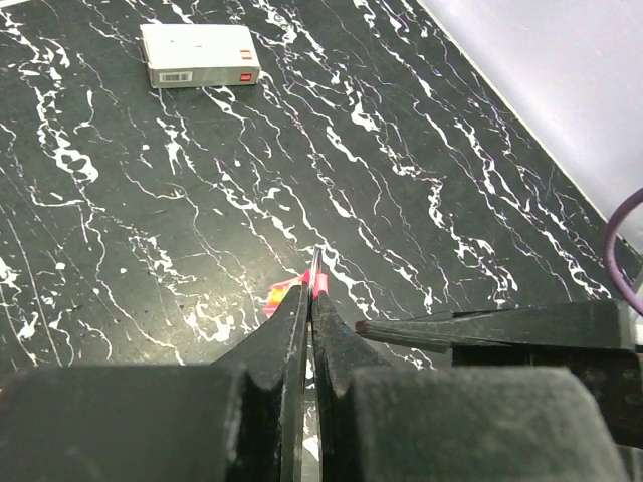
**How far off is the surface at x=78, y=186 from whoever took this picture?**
14.0 inches.

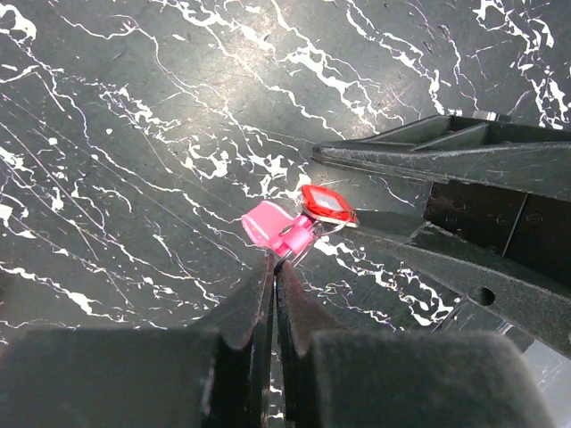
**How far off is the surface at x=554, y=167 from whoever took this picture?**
4.5 inches.

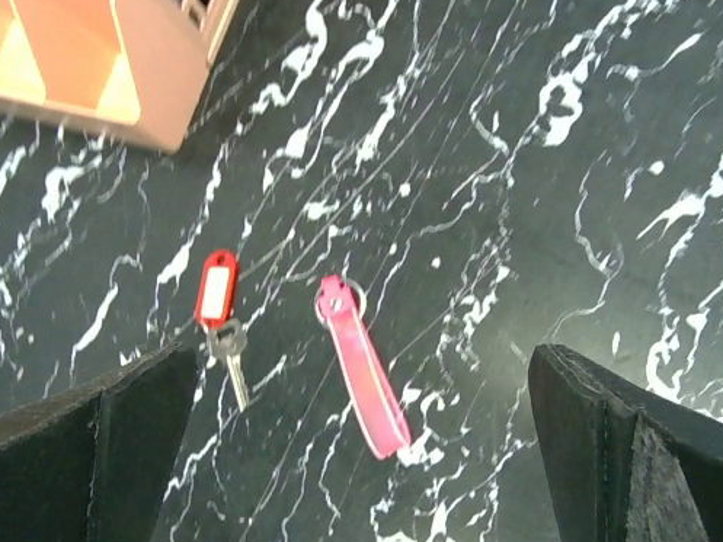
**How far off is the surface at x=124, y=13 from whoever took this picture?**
13.0 inches.

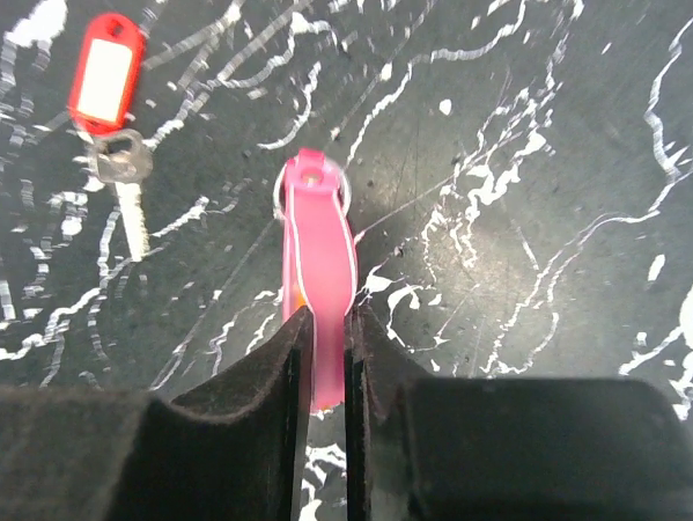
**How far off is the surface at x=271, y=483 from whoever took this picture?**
2.8 inches.

